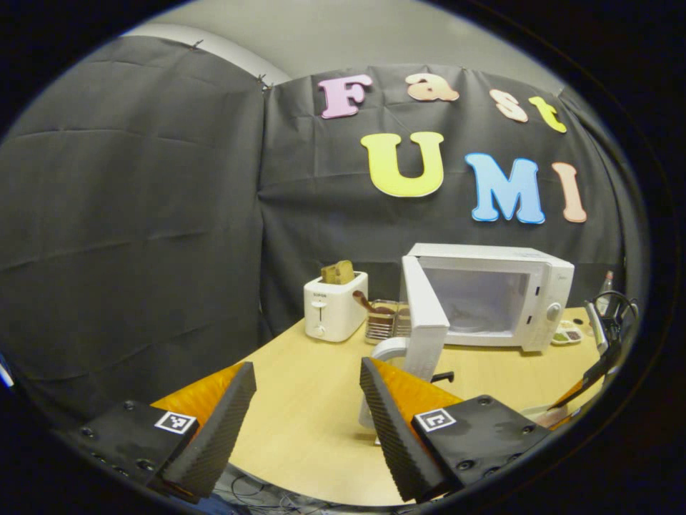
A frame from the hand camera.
Prompt: Not the pixel distance, the real one: how far is the spot at pixel (272, 338) from the spot at pixel (341, 164), in mm?
Response: 1054 millimetres.

Prompt: Not the pixel distance, the real one: how far is the spot at pixel (151, 169) from the spot at pixel (314, 242), in mm?
Response: 744 millimetres.

Prompt: Not the pixel distance, the real one: how far is the spot at pixel (275, 177) from the spot at pixel (341, 101), in mm?
Response: 576 millimetres.

Prompt: depth of the spot at pixel (151, 169)
(in mm)
Response: 477 millimetres.

Prompt: Could you estimate how far the spot at pixel (314, 242) is from the camera, in mm?
Response: 1002 millimetres.

Prompt: Find the depth of the spot at pixel (341, 101). (in mm)
Response: 894 millimetres.

